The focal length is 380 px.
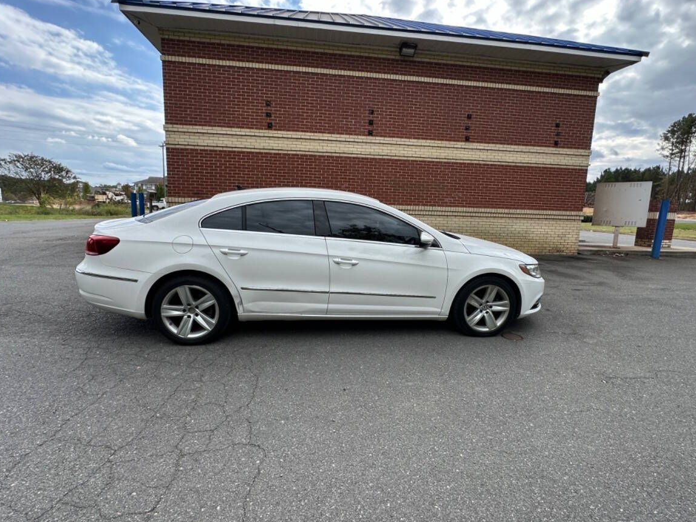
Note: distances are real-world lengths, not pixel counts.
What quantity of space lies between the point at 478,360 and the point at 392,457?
1671 millimetres

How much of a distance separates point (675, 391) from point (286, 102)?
8.39 m

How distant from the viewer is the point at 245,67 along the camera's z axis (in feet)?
27.6

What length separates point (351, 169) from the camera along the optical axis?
9087 mm

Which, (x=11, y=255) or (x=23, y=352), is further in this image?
(x=11, y=255)

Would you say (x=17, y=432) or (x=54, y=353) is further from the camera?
(x=54, y=353)

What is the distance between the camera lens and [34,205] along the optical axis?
35548 mm

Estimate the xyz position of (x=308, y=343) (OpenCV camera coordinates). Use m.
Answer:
(-0.40, 0.83, 3.84)

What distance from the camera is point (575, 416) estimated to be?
269 cm

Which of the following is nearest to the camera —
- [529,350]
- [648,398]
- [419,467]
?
[419,467]

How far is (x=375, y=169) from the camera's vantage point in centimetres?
919

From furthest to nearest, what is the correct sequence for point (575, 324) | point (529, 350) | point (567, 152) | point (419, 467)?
point (567, 152) > point (575, 324) > point (529, 350) > point (419, 467)

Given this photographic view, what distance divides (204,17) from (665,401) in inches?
365

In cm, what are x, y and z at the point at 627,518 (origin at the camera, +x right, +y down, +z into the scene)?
(135, 124, 185)

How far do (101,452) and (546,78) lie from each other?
11.1m

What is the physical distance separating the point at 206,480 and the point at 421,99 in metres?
9.08

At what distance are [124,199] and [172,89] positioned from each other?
2096 inches

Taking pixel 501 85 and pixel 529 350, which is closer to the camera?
pixel 529 350

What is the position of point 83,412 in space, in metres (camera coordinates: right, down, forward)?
(-1.77, 1.01, 2.53)

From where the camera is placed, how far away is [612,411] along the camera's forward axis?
2.77m

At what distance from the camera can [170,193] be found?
8.58m

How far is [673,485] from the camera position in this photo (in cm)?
207

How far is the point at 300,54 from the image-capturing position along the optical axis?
852cm
